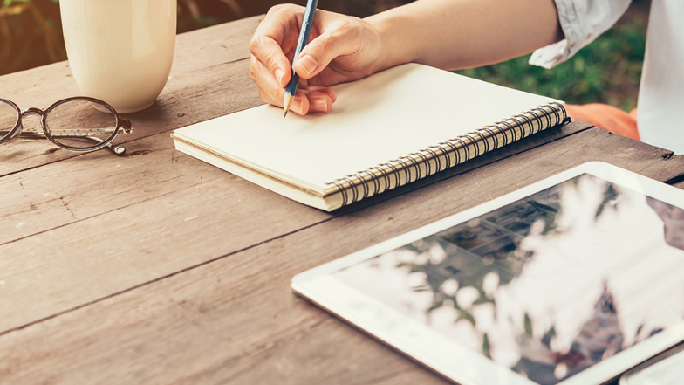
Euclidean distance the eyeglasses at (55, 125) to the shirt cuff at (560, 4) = 14.6 in
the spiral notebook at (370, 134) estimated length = 8.7 in
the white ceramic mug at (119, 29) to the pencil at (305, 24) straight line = 4.5 in
